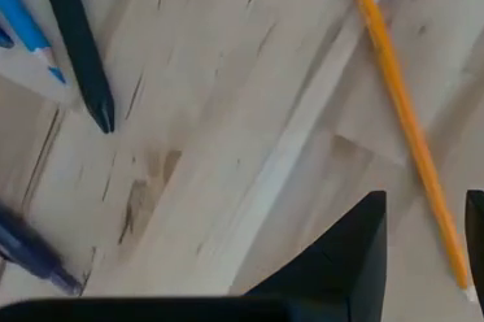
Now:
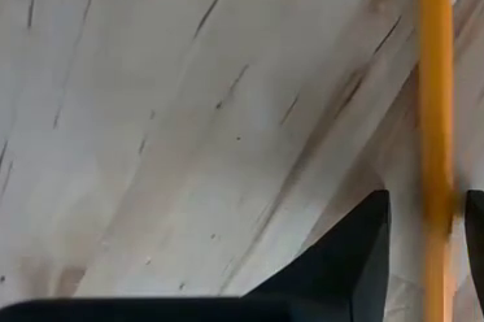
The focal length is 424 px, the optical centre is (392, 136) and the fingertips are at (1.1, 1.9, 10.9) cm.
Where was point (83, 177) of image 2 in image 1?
[182, 93]
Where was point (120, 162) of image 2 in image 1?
[203, 83]
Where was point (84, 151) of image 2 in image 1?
[185, 77]
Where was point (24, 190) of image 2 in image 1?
[149, 102]
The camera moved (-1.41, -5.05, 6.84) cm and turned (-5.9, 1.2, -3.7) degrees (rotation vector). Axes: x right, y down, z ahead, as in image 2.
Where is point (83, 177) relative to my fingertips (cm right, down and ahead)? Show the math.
In image 1: (182, 93)
Lens distortion: small
Without the rotation = (182, 93) rotated by (5.9, -1.2, 3.7) degrees = (172, 33)
Disparity in y = 33 - 177 = -144 px
Pixels from centre = 33 - 136 = -103 px
Depth = (focal length * move down - pixels from centre * move ahead) / disparity = (424 * (-5.05) - (-103) * 6.84) / (-144) = (-2141.2 - (-704.52)) / (-144) = -1436.68 / (-144) = 10.0 cm
Right of the camera = (x - centre x) * depth / focal length = (83 - 392) * 10.0 / 424 = -7.3 cm
Down from the camera = (y - centre y) * depth / focal length = (177 - 136) * 10.0 / 424 = 1.0 cm
Offset = (right, down, depth) - fingertips = (-7.3, 1.0, 10.0) - (1.1, 1.9, 10.9) = (-8.4, -0.9, -0.9) cm
Between the fingers? no
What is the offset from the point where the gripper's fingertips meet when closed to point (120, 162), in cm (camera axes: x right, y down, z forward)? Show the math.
In image 1: (203, 83)
Lens distortion: small
Without the rotation = (203, 83) rotated by (5.9, -1.2, 3.7) degrees = (194, 24)
Disparity in y = 24 - 162 = -138 px
Pixels from centre = 24 - 136 = -112 px
Depth = (focal length * move down - pixels from centre * move ahead) / disparity = (424 * (-5.05) - (-112) * 6.84) / (-138) = (-2141.2 - (-766.08)) / (-138) = -1375.12 / (-138) = 10.0 cm
Right of the camera = (x - centre x) * depth / focal length = (120 - 392) * 10.0 / 424 = -6.4 cm
Down from the camera = (y - centre y) * depth / focal length = (162 - 136) * 10.0 / 424 = 0.6 cm
Offset = (right, down, depth) - fingertips = (-6.4, 0.6, 10.0) - (1.1, 1.9, 10.9) = (-7.5, -1.3, -0.9) cm
Between the fingers? no
